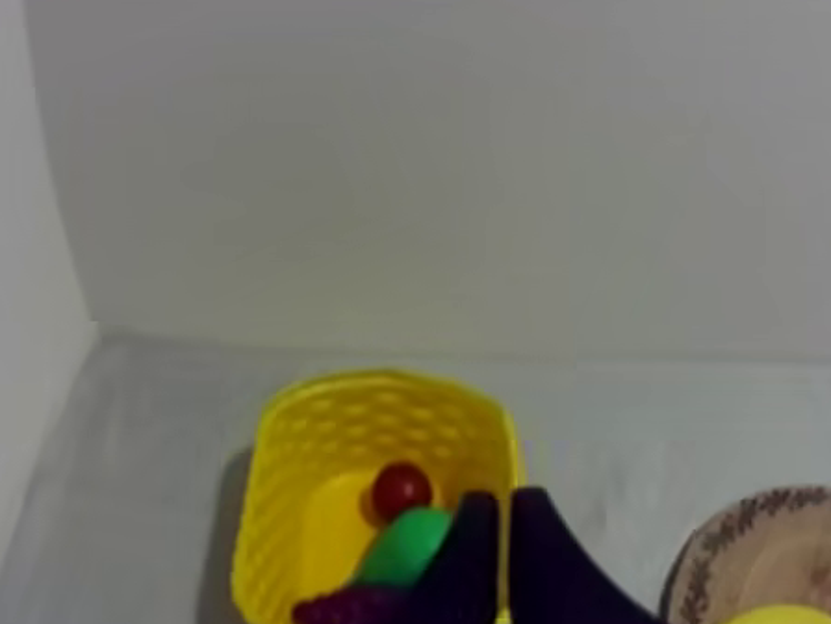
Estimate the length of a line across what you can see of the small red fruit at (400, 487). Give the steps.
Physical size ≈ 4.7 cm
Edges: (372, 500), (425, 477)
Apparent size = √((425 − 372)² + (500 − 477)²) = 58 px
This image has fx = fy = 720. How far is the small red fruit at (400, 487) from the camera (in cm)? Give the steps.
Distance = focal length × physical size / apparent size = 720 × 4.7 / 58 = 58.3 cm
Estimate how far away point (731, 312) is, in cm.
71.8
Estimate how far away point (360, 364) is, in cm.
71.0
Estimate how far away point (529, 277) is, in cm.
68.0
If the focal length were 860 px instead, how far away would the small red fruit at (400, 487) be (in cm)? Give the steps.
Distance = focal length × physical size / apparent size = 860 × 4.7 / 58 = 69.7 cm
